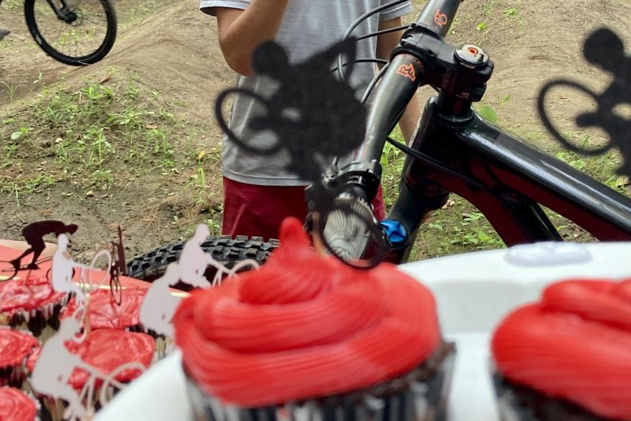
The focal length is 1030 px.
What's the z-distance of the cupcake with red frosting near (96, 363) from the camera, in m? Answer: I'd estimate 0.504 m.
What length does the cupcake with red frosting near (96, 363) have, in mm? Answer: Around 63 mm long.
